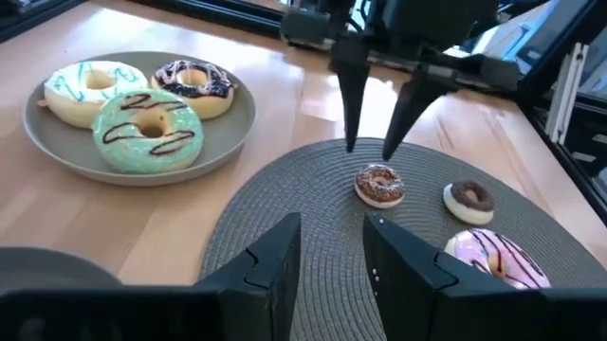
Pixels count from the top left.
If the arm swaps the places of the sprinkled donut near column 377, row 184 and the green-iced donut near column 163, row 142, which way does the sprinkled donut near column 377, row 184 travel in the image, right or left?
Left
Turn the picture a quarter turn counterclockwise: would the green-iced donut near column 163, row 142 be above or below the sprinkled donut near column 377, row 184?
Below
